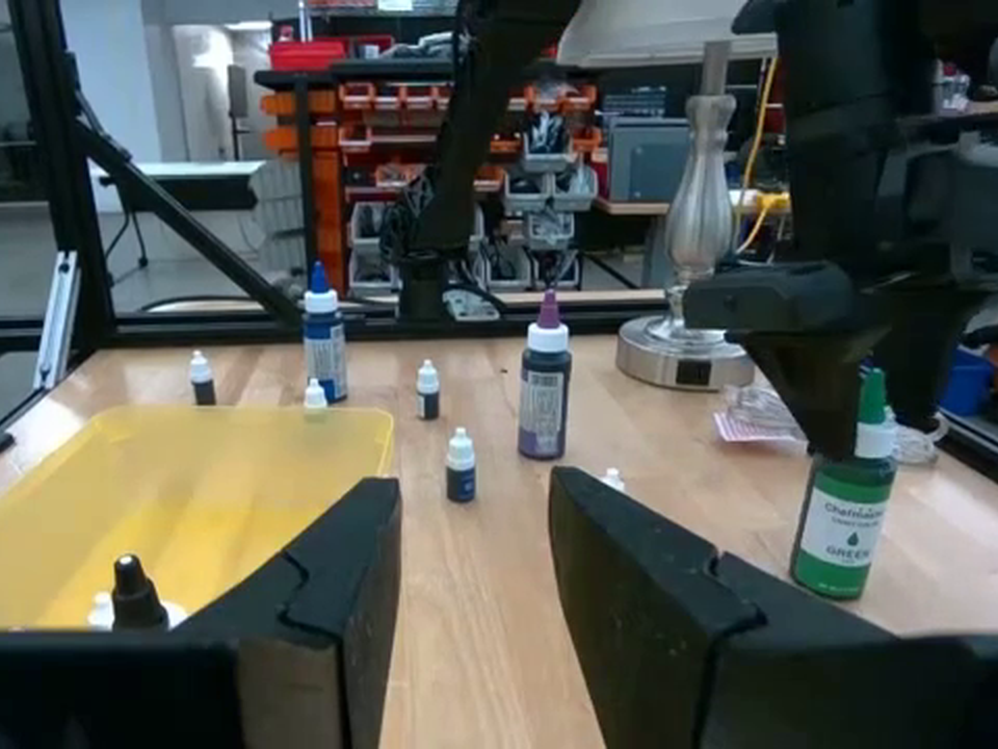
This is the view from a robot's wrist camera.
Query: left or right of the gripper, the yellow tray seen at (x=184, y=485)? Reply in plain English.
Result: To center on the yellow tray seen at (x=184, y=485), the arm must translate left.
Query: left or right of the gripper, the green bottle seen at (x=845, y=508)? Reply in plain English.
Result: To center on the green bottle seen at (x=845, y=508), the arm must translate right.
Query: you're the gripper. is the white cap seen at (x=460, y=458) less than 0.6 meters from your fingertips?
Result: yes
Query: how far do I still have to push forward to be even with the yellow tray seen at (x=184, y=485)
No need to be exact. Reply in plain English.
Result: In the gripper's forward direction, the gap from the tips to the yellow tray seen at (x=184, y=485) measures 0.29 meters.
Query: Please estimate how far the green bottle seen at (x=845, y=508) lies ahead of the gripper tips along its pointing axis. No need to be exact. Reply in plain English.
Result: Along the tool axis, the green bottle seen at (x=845, y=508) sits beyond the tool tip by 0.18 meters.
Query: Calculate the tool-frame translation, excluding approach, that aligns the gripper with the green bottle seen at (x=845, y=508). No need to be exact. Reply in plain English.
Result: To line the gripper up with the green bottle seen at (x=845, y=508) in its own frame, it should move 0.20 meters right and 0.12 meters down.
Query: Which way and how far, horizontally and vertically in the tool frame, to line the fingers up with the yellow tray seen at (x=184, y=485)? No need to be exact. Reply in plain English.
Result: Aligning the claw with the yellow tray seen at (x=184, y=485) in the gripper's own frame takes 0.16 meters left and 0.16 meters down.
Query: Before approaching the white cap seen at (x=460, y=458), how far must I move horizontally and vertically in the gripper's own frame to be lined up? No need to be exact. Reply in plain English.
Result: The sideways and vertical offset from the gripper's axis to the white cap seen at (x=460, y=458) is 0.02 meters right and 0.14 meters down.
